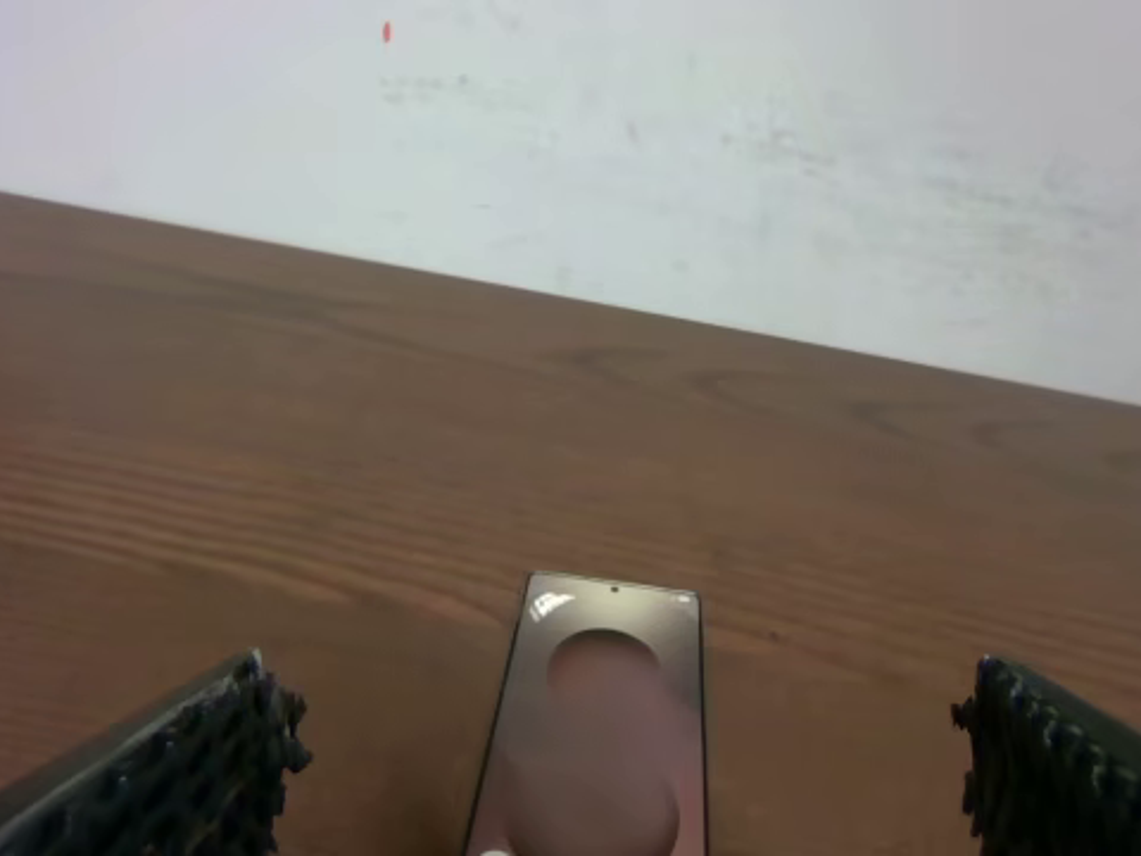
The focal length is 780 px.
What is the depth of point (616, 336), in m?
0.564
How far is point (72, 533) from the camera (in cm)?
31.4
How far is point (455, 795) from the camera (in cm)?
25.4
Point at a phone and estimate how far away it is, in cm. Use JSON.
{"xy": [590, 783], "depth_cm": 26.7}
